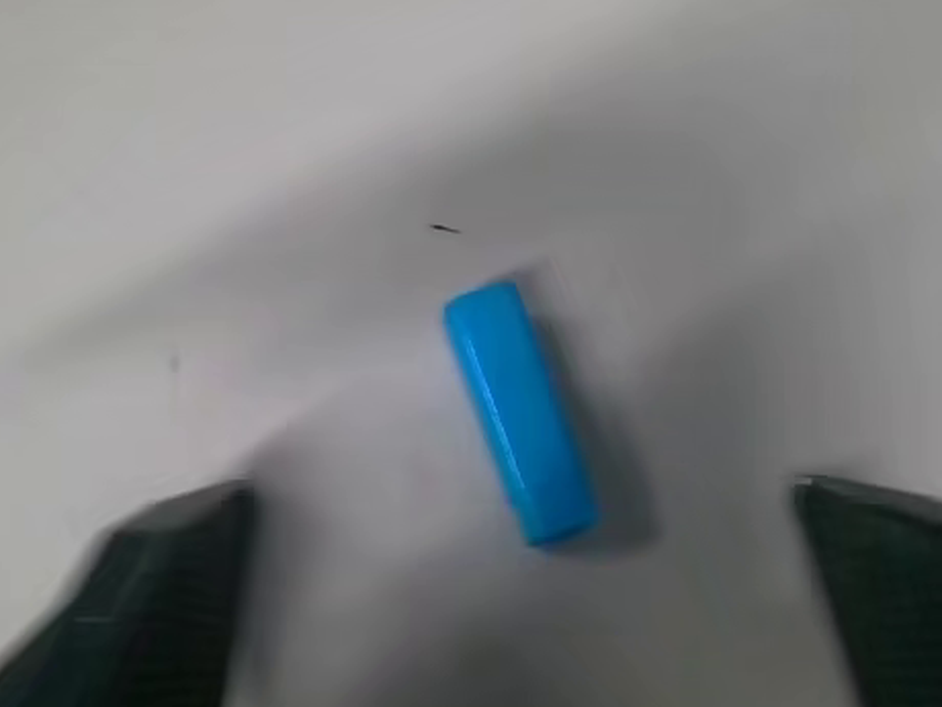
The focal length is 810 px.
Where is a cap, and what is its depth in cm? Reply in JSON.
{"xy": [519, 412], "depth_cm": 10.1}
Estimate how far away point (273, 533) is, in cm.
10.4
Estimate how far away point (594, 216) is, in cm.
11.6
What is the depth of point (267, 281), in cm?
11.4
